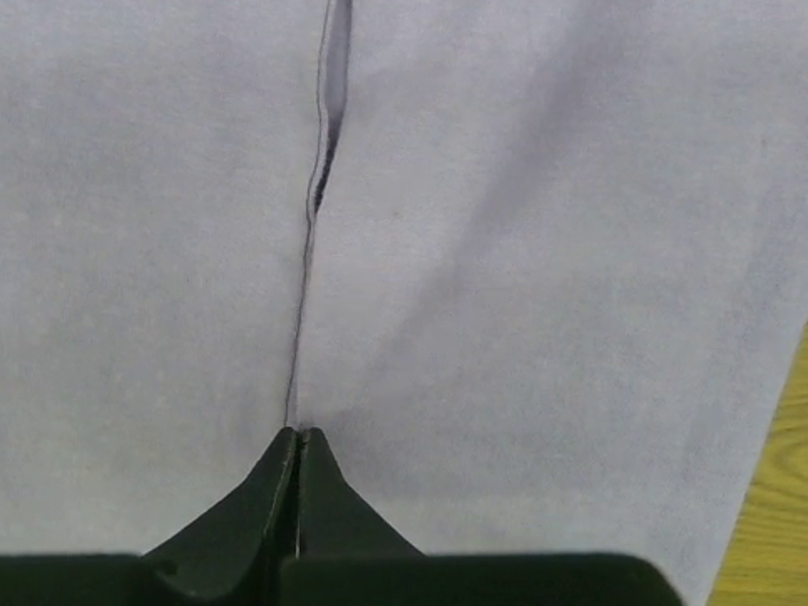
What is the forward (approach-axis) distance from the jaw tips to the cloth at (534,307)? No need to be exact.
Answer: 0.03m.
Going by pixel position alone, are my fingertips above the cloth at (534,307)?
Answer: No.
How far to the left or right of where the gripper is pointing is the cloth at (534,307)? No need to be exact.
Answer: 0.06m to the right.
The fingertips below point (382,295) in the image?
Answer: Yes.
